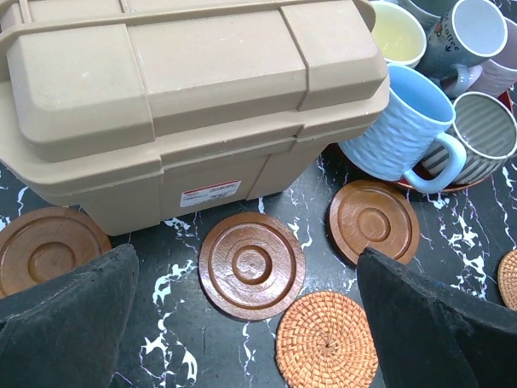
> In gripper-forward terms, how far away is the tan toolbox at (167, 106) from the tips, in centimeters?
7.6 cm.
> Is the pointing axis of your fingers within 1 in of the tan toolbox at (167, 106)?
No.
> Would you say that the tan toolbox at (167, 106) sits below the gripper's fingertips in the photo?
No.
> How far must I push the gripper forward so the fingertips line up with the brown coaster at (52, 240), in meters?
0.115 m.
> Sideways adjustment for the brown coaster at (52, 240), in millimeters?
186 mm left.
